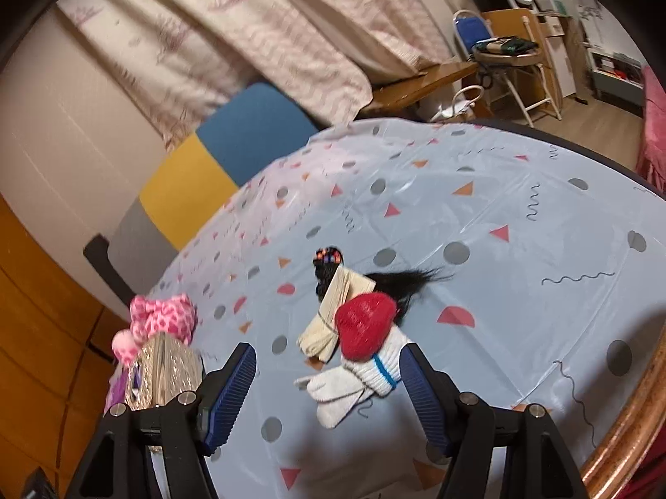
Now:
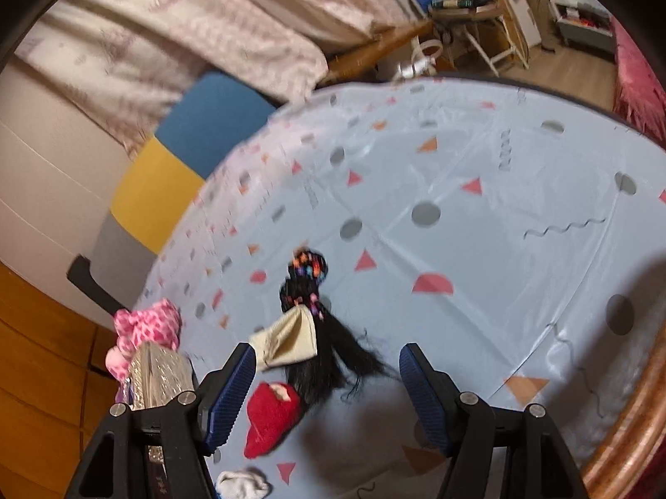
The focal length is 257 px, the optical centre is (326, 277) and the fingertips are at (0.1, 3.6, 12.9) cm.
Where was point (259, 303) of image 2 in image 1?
[284, 314]
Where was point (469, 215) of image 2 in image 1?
[495, 259]
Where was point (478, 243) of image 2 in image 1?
[501, 284]
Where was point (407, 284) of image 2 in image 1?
[433, 314]
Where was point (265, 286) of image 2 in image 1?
[292, 299]
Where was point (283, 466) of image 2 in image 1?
[287, 471]
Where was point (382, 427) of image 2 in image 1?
[394, 440]
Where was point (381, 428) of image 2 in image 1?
[393, 441]
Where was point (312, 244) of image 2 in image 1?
[345, 266]
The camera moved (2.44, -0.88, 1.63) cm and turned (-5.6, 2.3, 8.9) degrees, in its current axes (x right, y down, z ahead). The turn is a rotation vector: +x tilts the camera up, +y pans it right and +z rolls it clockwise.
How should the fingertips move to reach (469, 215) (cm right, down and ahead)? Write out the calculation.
In image 1: (495, 259)
Lens distortion: too large to triangulate
Depth by eye ≈ 20.7 cm
Right of the camera ≈ 13.2 cm
Down from the camera ≈ -5.7 cm
From the fingertips = (right, down, depth) - fingertips = (13.2, -5.7, 20.7) - (0.1, 3.6, 12.9) = (13.1, -9.3, 7.8) cm
Between the fingers? no
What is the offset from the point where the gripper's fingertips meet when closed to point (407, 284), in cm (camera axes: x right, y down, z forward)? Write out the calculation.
In image 1: (433, 314)
Lens distortion: too large to triangulate
Depth by eye ≈ 21.8 cm
Right of the camera ≈ 7.1 cm
Down from the camera ≈ 0.7 cm
From the fingertips = (right, down, depth) - fingertips = (7.1, 0.7, 21.8) - (0.1, 3.6, 12.9) = (7.0, -2.9, 8.9) cm
Between the fingers? no
